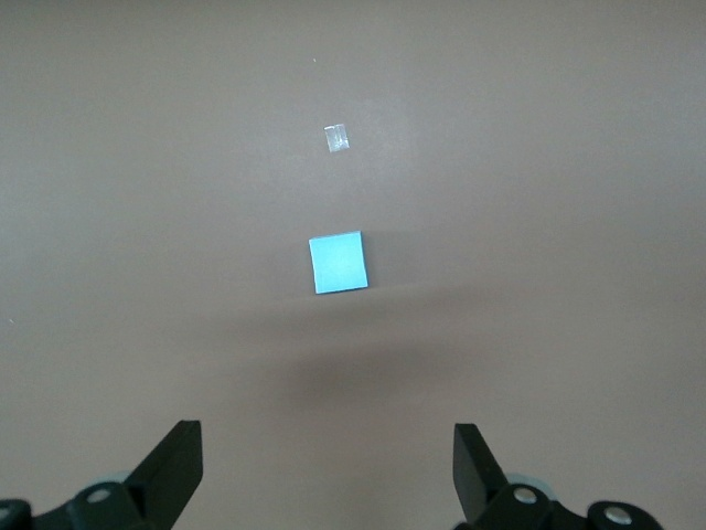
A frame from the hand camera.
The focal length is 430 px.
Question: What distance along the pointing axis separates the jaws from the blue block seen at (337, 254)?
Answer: 326 millimetres.

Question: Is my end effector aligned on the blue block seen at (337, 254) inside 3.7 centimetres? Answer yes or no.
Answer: No.

